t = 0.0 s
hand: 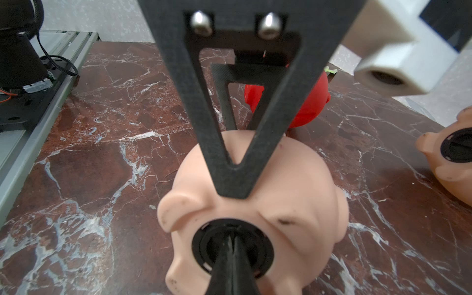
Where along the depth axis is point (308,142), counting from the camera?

About 26.7 centimetres

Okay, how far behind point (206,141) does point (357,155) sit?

About 19.1 centimetres

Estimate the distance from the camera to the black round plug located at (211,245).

About 9.0 centimetres

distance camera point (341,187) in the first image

About 21.4 centimetres

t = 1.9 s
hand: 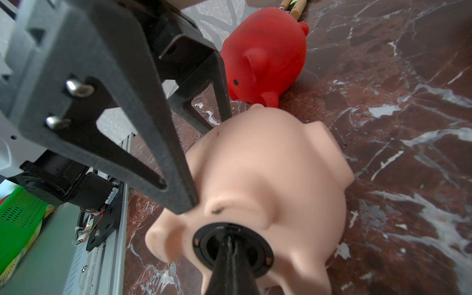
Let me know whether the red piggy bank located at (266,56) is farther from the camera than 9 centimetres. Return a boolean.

True

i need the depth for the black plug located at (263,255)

About 8.2 centimetres

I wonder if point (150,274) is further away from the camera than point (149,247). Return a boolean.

True

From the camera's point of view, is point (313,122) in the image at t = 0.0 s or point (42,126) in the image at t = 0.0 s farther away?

Point (313,122) in the image at t = 0.0 s

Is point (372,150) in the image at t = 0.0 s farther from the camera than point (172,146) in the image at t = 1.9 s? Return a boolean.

True

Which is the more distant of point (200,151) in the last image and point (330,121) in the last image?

Point (330,121) in the last image

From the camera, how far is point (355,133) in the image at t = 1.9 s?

About 15.7 centimetres

